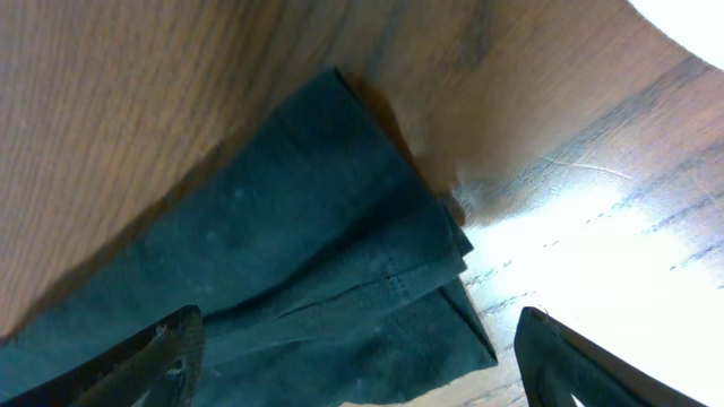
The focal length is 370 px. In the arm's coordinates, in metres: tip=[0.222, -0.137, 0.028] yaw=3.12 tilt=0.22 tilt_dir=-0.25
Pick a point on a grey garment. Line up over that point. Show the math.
Grey garment: pixel (312, 248)
Going straight down, the gripper lands at: (381, 264)
Gap right in the picture: about -0.025 m
Gap up in the picture: about 0.002 m
Picture right, in the arm's axes = (cos(yaw), sin(yaw)) = (cos(3.12), sin(3.12)) = (-1.000, 0.022)
Picture up, in the arm's axes = (-sin(yaw), cos(yaw)) = (-0.022, -1.000)
Move = gap right * picture right + gap up * picture up = -0.025 * (-1.000, 0.022) + 0.002 * (-0.022, -1.000) = (0.025, -0.003) m
Target = tip + move = (0.222, -0.137) + (0.025, -0.003) = (0.247, -0.140) m
Length of the move = sqrt(0.025^2 + (-0.003)^2) = 0.025 m
Lined up already (within 0.02 m)? 0.025 >= 0.02, so no
